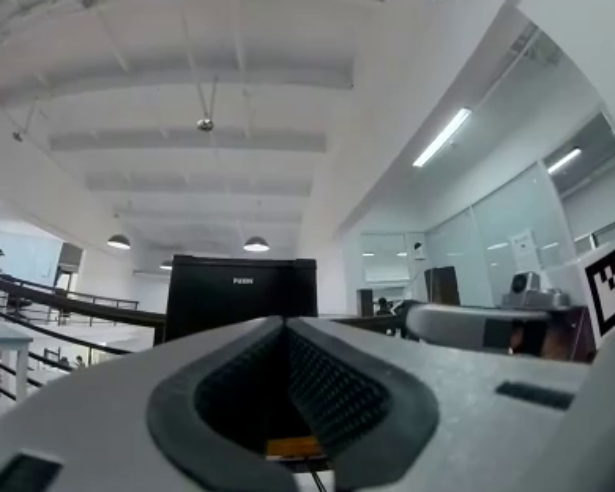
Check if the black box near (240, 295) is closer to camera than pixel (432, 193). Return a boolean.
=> True
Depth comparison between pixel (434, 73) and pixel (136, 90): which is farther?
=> pixel (136, 90)
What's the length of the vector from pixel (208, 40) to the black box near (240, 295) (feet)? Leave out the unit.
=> 9.1
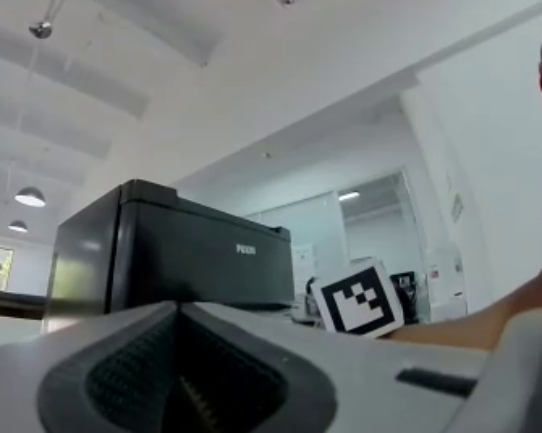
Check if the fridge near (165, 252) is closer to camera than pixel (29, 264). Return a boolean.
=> True
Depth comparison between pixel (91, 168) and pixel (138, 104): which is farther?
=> pixel (91, 168)
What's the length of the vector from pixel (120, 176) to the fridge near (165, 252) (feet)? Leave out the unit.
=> 12.3
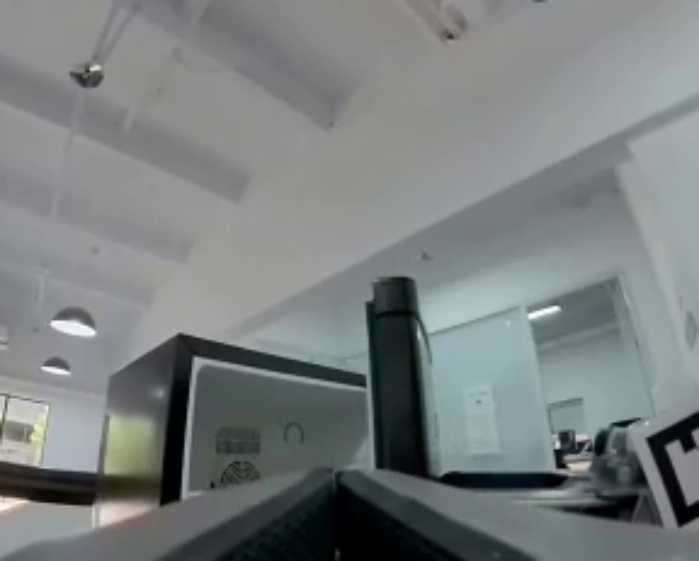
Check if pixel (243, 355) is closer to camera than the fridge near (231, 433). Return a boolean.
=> True
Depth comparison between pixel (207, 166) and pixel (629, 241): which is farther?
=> pixel (207, 166)
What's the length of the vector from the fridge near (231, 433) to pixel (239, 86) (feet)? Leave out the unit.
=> 9.0
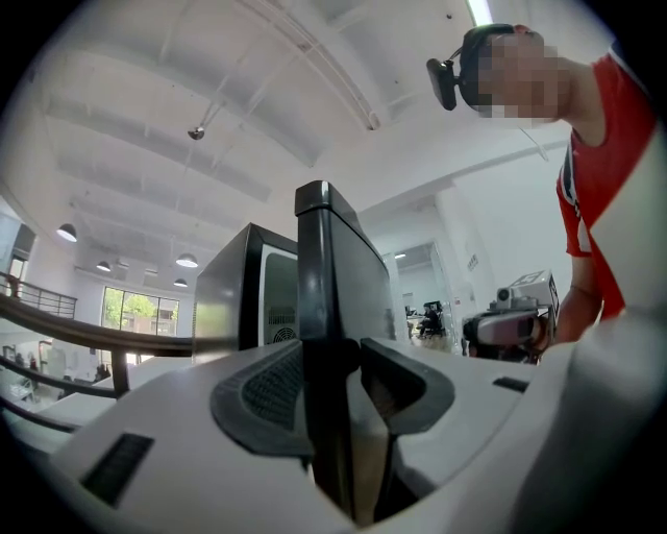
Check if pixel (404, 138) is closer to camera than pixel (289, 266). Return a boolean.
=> False
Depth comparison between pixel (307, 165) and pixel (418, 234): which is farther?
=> pixel (418, 234)
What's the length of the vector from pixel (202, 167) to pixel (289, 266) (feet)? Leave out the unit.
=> 11.9
